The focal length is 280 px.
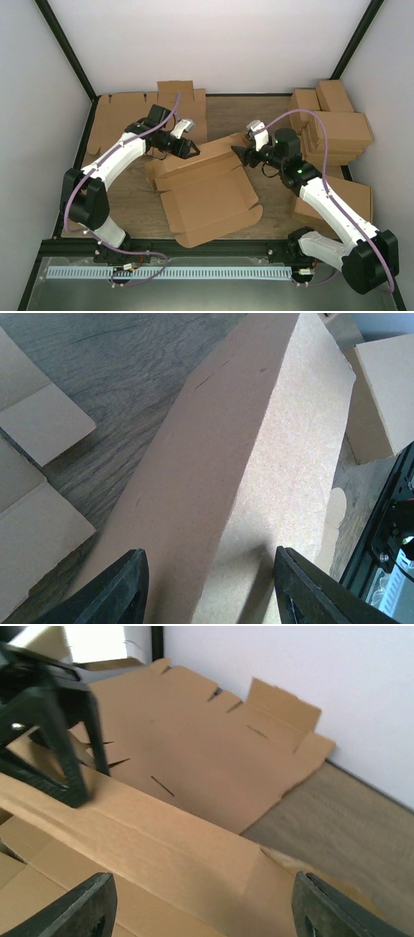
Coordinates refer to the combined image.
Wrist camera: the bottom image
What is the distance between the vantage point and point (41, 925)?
59 millimetres

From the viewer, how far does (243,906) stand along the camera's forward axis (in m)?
0.163

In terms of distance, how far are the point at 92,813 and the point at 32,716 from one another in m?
0.073

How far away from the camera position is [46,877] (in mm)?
337

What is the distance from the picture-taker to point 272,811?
44.8cm

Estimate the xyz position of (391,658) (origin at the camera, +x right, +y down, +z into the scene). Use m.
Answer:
(0.282, -0.187, 0.435)

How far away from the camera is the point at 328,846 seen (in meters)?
0.410

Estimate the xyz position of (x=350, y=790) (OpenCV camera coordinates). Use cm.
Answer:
(25.4, 1.7, 49.9)

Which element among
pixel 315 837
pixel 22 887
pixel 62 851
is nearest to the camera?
pixel 22 887

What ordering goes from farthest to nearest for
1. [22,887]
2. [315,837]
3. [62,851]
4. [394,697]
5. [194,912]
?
1. [394,697]
2. [315,837]
3. [62,851]
4. [22,887]
5. [194,912]

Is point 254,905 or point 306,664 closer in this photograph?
point 254,905

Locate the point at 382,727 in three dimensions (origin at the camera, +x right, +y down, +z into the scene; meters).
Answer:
(0.300, -0.092, 0.486)

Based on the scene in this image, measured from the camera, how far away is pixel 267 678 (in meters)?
0.615

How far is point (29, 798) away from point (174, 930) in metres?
0.211

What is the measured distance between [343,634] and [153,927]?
20.57 inches

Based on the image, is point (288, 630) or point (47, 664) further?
point (288, 630)

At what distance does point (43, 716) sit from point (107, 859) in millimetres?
97

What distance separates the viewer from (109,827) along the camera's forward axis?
0.191 m

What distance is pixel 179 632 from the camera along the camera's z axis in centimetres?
75.2

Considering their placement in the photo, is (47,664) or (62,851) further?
(62,851)

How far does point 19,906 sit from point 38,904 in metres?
0.020

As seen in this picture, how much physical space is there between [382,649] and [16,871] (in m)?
0.607

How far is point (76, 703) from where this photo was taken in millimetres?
234
